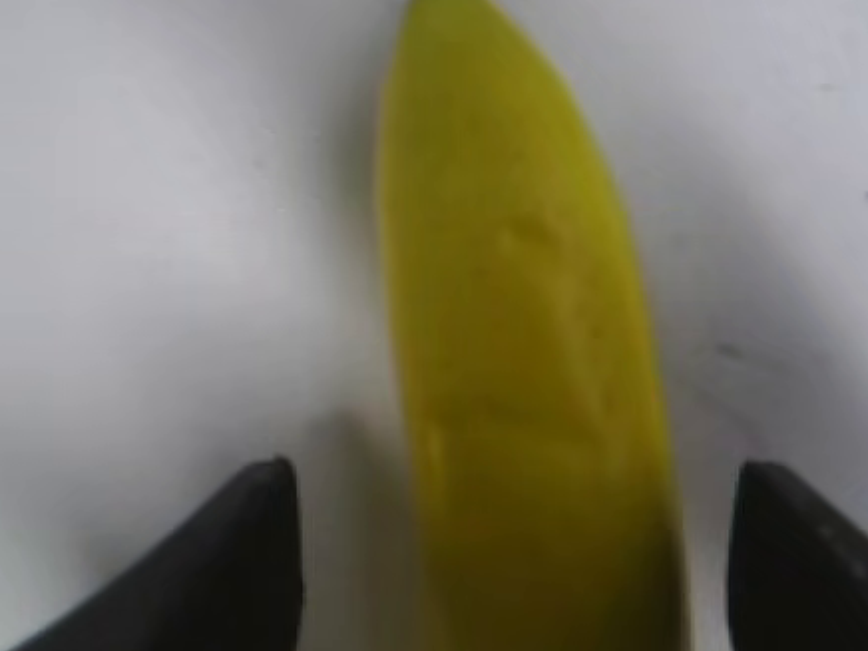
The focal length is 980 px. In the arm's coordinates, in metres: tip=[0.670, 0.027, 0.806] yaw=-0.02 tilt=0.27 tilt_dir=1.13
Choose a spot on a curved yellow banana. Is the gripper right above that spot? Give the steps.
Curved yellow banana: pixel (532, 407)
Spot straight below the gripper: (515, 558)
Error right in the image ≈ 0.001 m
Error up in the image ≈ 0.022 m
Image right, in the arm's axes = (cos(yaw), sin(yaw)) = (cos(-0.02), sin(-0.02)) = (1.000, -0.020)
Image up, in the arm's axes = (-sin(yaw), cos(yaw)) = (0.020, 1.000)
Move = error right × image right + error up × image up = 0.001 × (1.000, -0.020) + 0.022 × (0.020, 1.000) = (0.001, 0.022) m
New position = tip + move = (0.670, 0.027) + (0.001, 0.022) = (0.671, 0.049) m
Distance to move = √(0.001² + 0.022²) = 0.022 m
Lined up (within 0.02 m)? 0.022 ≥ 0.02, so no
